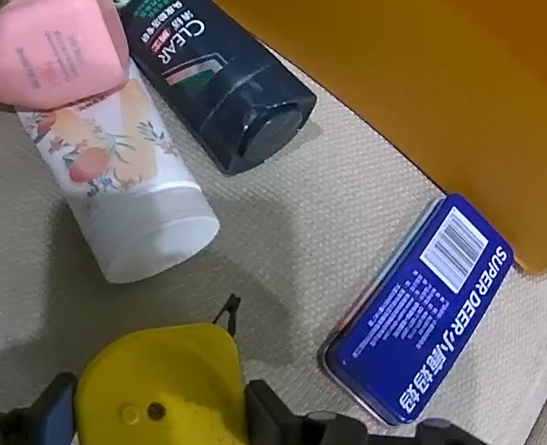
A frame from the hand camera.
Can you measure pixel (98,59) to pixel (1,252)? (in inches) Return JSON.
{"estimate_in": 3.3}
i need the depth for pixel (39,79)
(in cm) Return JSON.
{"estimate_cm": 17.4}
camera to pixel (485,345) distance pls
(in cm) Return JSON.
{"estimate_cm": 19.9}
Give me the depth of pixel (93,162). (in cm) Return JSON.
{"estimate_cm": 17.6}
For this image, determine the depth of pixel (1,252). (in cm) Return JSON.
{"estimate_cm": 18.0}
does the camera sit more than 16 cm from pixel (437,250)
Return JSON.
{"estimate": true}
